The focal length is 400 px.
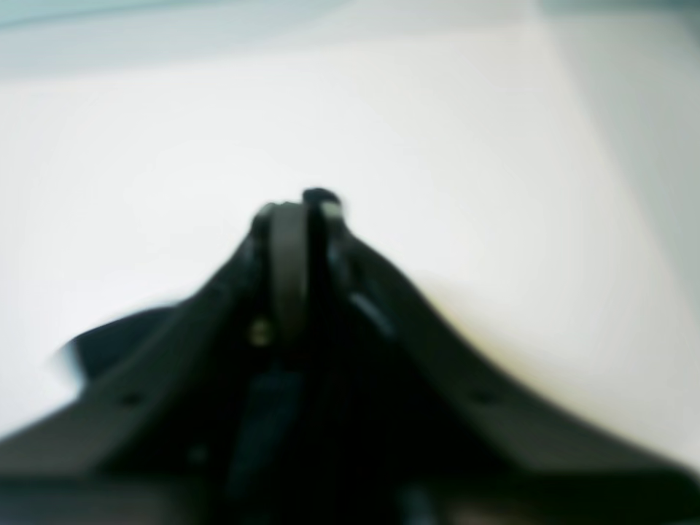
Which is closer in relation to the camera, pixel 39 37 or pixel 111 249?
pixel 111 249

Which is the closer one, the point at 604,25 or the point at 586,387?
the point at 586,387

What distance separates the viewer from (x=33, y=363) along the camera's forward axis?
0.188 m

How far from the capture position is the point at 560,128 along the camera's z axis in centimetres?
25.9

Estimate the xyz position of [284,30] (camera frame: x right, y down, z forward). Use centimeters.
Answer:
(-5.2, -18.0, 30.7)

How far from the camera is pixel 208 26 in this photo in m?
0.313

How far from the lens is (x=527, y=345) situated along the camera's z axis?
0.649ft

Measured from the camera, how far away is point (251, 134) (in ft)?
0.847

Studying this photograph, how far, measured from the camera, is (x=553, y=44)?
0.969 feet

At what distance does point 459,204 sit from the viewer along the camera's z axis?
0.233m

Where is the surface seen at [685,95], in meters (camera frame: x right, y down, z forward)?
(0.212, -0.106, 0.273)

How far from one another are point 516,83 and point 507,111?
2.8 centimetres

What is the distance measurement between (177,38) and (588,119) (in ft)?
0.991

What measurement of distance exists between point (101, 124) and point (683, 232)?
36.0cm

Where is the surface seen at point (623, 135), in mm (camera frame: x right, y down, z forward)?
(163, -77, 257)

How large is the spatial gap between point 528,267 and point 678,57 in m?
0.206

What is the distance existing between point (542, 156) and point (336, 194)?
124mm

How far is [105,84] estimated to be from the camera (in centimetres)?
28.3

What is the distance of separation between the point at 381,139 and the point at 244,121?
0.304 feet

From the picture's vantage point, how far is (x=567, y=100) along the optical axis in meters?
0.270
